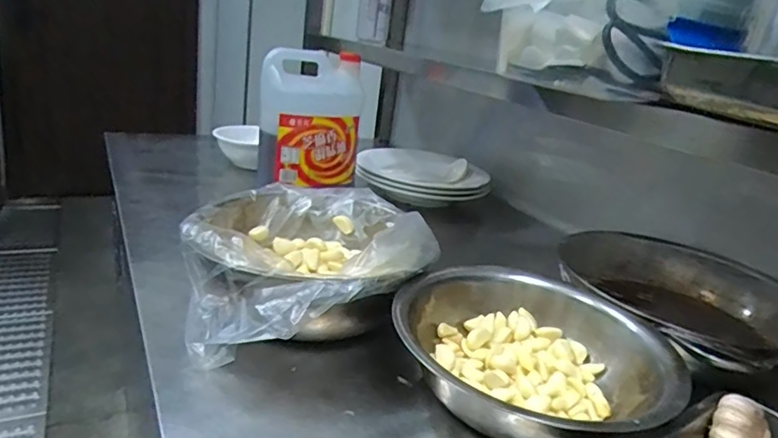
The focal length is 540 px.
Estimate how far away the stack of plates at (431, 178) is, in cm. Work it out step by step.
Edges: (355, 167), (490, 190)
Physical span ≈ 31.1 cm
Span in pixels = sqrt((490 - 355)^2 + (190 - 167)^2) = 137 px
Depth = focal length * physical span / span in pixels = 540 * 31.1 / 137 = 122.6 cm
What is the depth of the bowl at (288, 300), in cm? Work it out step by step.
Edges: (184, 338), (434, 237)
Physical span ≈ 32.4 cm
Span in pixels = sqrt((434 - 184)^2 + (338 - 237)^2) = 270 px
Depth = focal length * physical span / span in pixels = 540 * 32.4 / 270 = 64.8 cm
